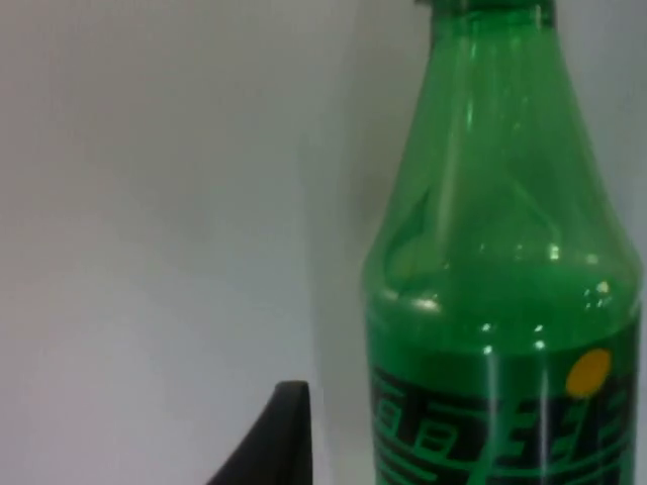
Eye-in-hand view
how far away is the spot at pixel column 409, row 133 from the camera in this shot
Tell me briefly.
Approximately 17.3 cm.
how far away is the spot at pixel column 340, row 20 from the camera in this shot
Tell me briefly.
Approximately 16.6 cm.
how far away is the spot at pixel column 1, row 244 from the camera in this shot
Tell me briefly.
Approximately 17.2 cm.
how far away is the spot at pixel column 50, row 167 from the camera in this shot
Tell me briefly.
Approximately 16.9 cm.
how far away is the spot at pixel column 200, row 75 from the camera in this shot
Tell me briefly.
Approximately 16.7 cm.
